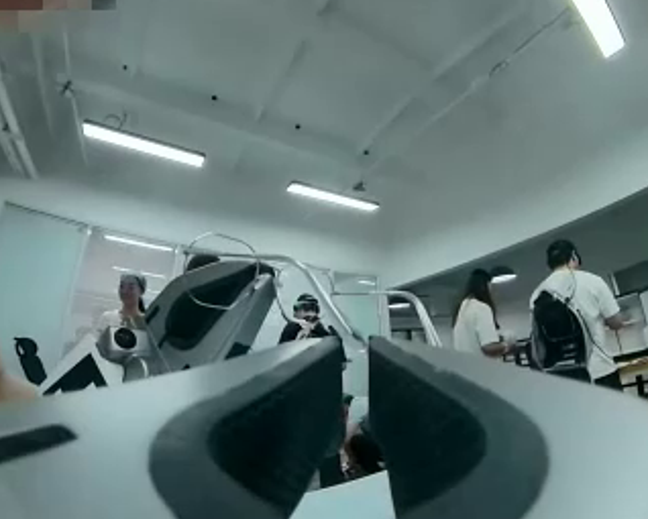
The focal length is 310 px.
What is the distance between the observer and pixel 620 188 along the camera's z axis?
6.946ft

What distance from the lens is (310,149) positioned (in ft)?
12.239

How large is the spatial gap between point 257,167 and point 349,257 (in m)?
1.997

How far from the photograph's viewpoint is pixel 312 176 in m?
4.441

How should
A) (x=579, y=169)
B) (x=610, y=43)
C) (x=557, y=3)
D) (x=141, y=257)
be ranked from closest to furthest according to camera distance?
(x=610, y=43) → (x=557, y=3) → (x=579, y=169) → (x=141, y=257)

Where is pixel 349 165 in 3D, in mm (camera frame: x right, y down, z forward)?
(346, -1291, 4103)

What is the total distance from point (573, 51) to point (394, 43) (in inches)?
73.62

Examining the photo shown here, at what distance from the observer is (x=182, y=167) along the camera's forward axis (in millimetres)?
4129

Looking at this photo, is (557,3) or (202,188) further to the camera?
(202,188)

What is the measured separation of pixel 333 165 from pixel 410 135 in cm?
122.7

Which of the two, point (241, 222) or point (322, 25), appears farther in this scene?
point (241, 222)

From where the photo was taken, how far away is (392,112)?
10.441 ft

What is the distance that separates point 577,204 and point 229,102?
3934 mm

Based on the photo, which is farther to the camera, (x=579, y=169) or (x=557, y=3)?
(x=579, y=169)

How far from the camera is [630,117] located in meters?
1.945

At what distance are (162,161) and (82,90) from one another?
1.453m

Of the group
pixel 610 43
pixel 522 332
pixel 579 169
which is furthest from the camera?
pixel 522 332

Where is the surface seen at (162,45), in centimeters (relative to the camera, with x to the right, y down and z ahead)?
(-162.7, -196.1, 233.7)

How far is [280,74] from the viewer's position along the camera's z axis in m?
2.724

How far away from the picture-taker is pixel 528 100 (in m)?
2.789

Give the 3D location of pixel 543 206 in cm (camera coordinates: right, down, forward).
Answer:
(238.5, -48.8, 284.6)

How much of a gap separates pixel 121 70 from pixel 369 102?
9.089ft

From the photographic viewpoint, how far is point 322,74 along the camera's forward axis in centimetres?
271.1
